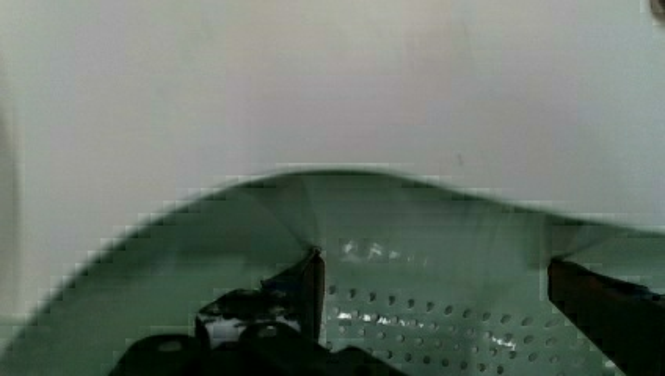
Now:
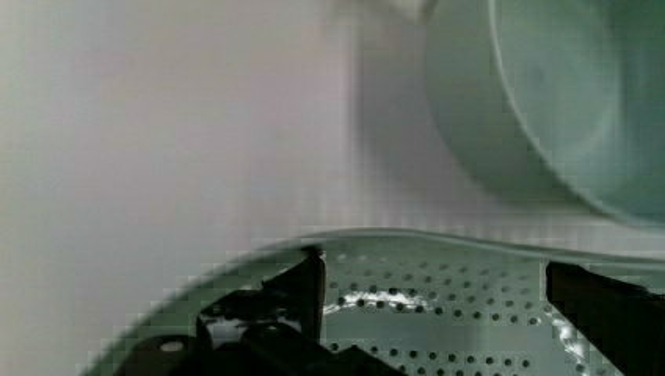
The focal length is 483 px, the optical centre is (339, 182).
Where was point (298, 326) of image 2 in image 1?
on the gripper
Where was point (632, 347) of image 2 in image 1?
on the gripper
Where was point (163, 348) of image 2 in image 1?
on the gripper
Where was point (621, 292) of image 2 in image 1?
on the gripper
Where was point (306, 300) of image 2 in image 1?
on the gripper
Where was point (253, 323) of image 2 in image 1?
on the gripper
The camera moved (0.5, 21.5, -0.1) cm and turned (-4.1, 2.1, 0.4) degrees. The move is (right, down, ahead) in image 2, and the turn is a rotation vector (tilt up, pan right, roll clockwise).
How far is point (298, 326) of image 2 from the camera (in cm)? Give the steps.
Match in image 1: it moves with the camera, so can't triangulate
Depth: about 11.4 cm
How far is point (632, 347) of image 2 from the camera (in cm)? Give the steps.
Match in image 1: it moves with the camera, so can't triangulate
Depth: about 12.4 cm
